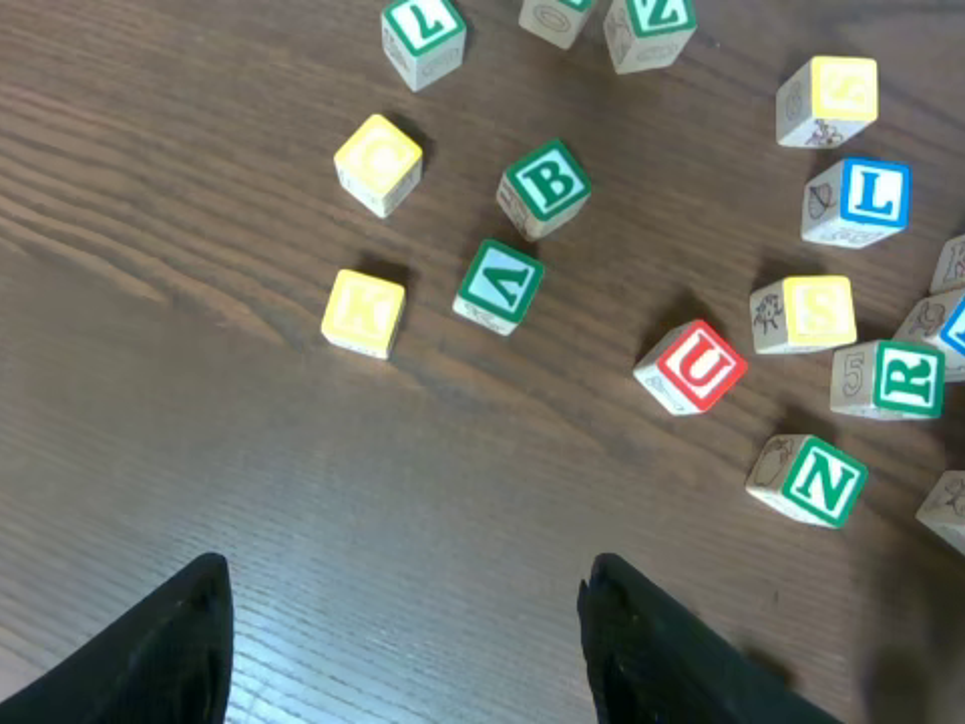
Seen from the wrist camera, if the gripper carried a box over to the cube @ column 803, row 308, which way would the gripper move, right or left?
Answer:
Right
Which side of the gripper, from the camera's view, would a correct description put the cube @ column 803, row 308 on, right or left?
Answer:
Right
